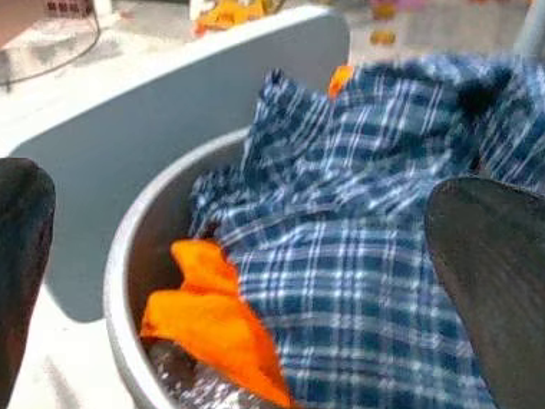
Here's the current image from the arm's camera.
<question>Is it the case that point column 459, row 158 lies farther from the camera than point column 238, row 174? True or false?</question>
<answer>False.</answer>
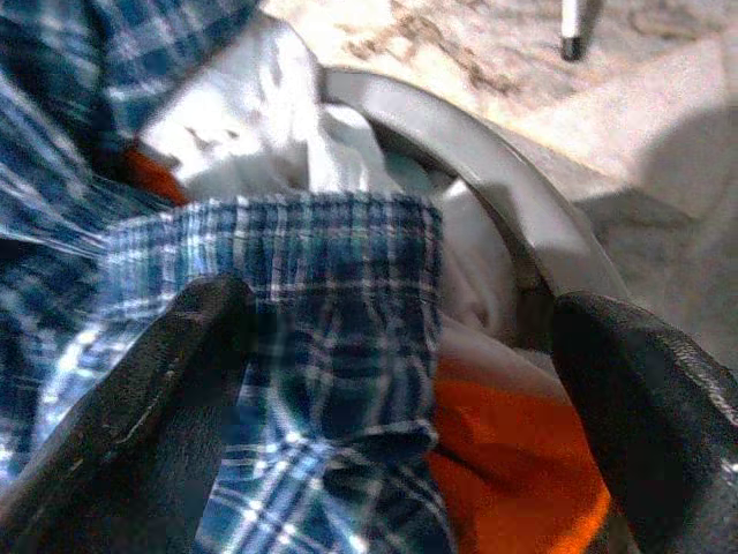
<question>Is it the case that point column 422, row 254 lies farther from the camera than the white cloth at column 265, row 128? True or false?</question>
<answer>False.</answer>
